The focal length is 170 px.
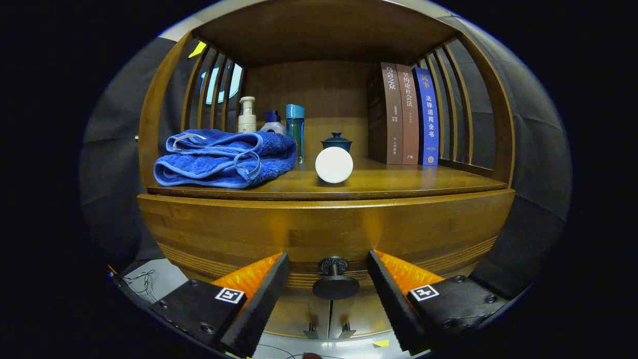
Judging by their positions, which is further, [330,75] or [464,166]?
[330,75]

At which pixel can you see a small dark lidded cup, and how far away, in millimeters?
(336, 141), 358 millimeters

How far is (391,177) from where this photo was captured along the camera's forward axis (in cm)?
19.5

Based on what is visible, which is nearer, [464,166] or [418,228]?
[418,228]

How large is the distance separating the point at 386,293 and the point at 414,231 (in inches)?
2.63

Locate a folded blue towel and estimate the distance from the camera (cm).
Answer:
(224, 159), 15.6 cm

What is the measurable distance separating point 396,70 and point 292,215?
0.379 metres

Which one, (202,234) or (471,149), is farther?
(471,149)

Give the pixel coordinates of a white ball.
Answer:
[334, 165]

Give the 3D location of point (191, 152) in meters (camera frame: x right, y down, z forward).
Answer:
(-0.155, -0.039, 0.162)

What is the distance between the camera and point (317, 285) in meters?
0.097

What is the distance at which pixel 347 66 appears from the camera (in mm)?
407

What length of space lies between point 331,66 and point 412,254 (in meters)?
0.553

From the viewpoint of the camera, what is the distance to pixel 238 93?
407mm

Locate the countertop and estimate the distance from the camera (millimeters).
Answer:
(407,180), 175 millimeters

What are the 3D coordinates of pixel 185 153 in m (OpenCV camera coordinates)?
(-0.169, -0.038, 0.163)

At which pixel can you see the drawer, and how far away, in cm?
[240, 235], 12.4 cm

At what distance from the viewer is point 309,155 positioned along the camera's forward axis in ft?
1.592

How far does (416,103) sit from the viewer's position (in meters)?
0.279

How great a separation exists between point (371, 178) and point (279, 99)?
409 mm

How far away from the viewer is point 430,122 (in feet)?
0.924

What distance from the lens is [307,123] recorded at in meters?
0.460
